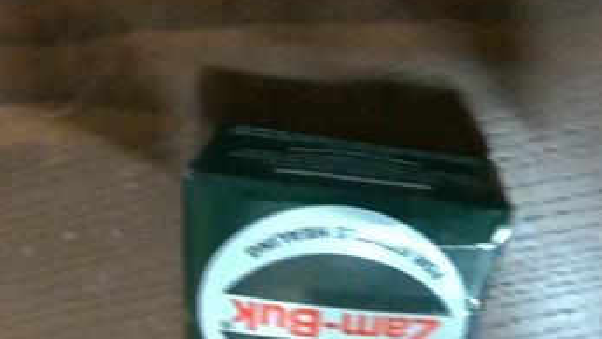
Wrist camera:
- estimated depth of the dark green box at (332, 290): 111 millimeters
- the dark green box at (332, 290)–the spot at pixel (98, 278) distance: 71 millimeters
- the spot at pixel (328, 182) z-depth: 107 millimeters
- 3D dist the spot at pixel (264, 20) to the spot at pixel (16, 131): 63 millimeters
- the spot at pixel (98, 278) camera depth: 153 millimeters
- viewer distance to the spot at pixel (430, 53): 118 millimeters
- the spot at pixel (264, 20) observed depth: 120 millimeters
